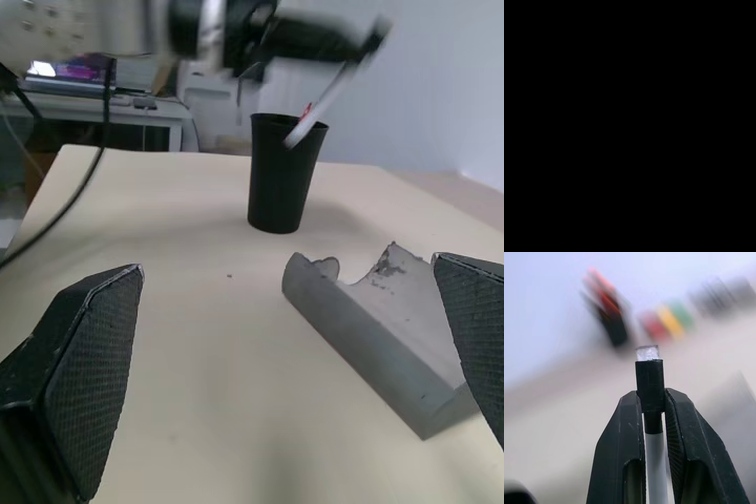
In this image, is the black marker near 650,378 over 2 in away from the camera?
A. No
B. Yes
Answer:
B
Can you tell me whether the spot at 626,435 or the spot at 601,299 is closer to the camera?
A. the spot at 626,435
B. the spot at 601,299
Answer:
A
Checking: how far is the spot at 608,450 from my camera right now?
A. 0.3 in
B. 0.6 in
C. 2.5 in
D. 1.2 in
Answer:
C
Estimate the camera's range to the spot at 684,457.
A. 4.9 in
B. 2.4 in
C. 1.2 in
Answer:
B
